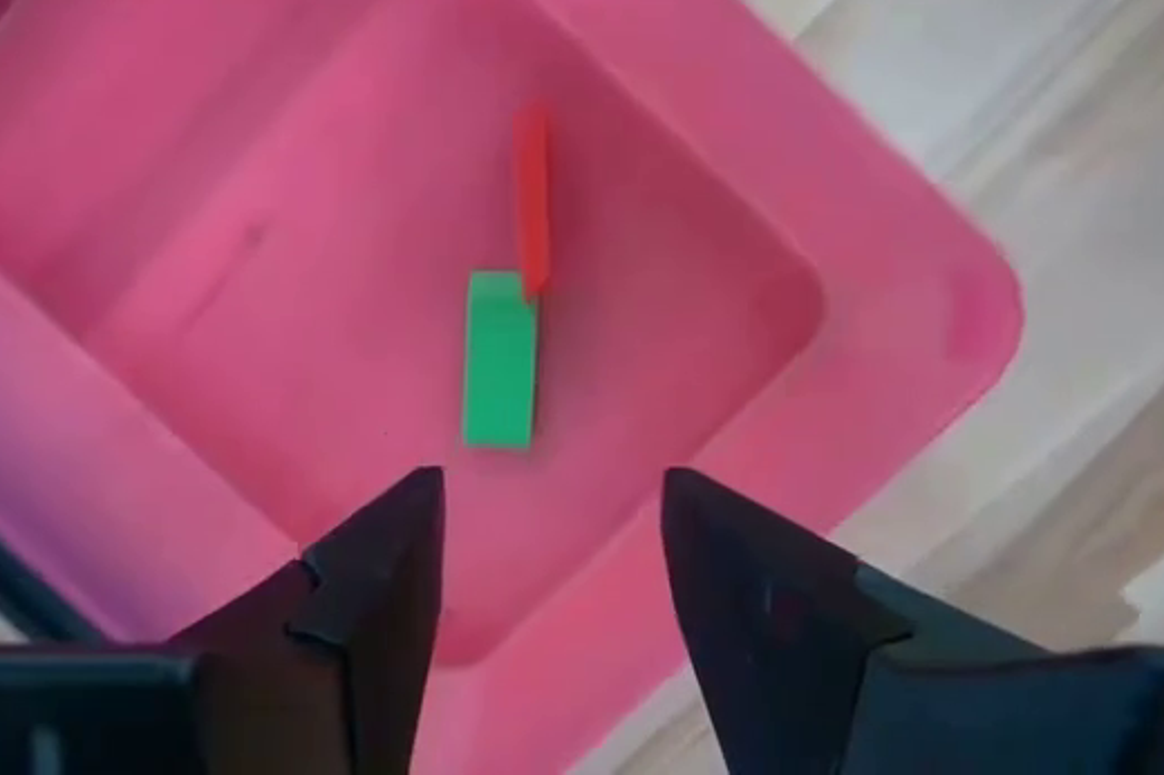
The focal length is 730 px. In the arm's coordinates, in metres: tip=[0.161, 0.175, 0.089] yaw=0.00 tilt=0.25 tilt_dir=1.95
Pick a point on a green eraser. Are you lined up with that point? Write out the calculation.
Green eraser: pixel (495, 359)
Spot straight below the gripper: (570, 401)
Offset right in the image ~ -0.022 m
Offset up in the image ~ 0.013 m
Image right, in the arm's axes = (cos(yaw), sin(yaw)) = (cos(0.00), sin(0.00)) = (1.000, 0.000)
Image up, in the arm's axes = (-sin(yaw), cos(yaw)) = (0.000, 1.000)
Move = offset right * image right + offset up * image up = -0.022 * (1.000, 0.000) + 0.013 * (0.000, 1.000) = (-0.022, 0.013) m
Goal = tip + move = (0.161, 0.175) + (-0.022, 0.013) = (0.139, 0.188) m
Distance to move = sqrt((-0.022)**2 + 0.013**2) = 0.026 m
Lined up (within 0.02 m)? 0.026 >= 0.02, so no
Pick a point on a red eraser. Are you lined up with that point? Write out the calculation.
Red eraser: pixel (531, 198)
Spot straight below the gripper: (570, 401)
Offset right in the image ~ -0.010 m
Offset up in the image ~ 0.056 m
Image right, in the arm's axes = (cos(yaw), sin(yaw)) = (cos(0.00), sin(0.00)) = (1.000, 0.000)
Image up, in the arm's axes = (-sin(yaw), cos(yaw)) = (0.000, 1.000)
Move = offset right * image right + offset up * image up = -0.010 * (1.000, 0.000) + 0.056 * (0.000, 1.000) = (-0.010, 0.056) m
Goal = tip + move = (0.161, 0.175) + (-0.010, 0.056) = (0.151, 0.231) m
Distance to move = sqrt((-0.010)**2 + 0.056**2) = 0.057 m
Lined up (within 0.02 m)? 0.057 >= 0.02, so no
